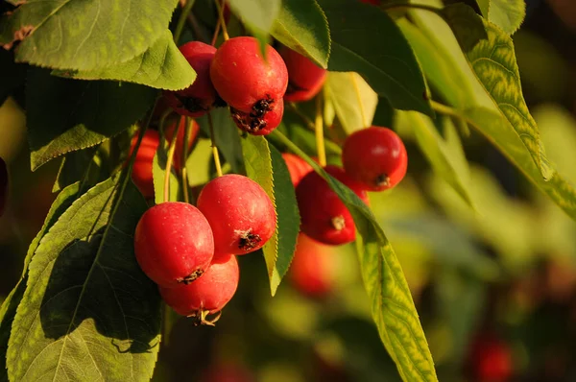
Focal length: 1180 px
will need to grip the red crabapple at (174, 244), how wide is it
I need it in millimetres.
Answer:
approximately 23 mm
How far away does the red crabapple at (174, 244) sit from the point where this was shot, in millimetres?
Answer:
approximately 321 mm
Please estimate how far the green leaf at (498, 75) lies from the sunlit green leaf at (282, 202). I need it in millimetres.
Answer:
approximately 76 mm
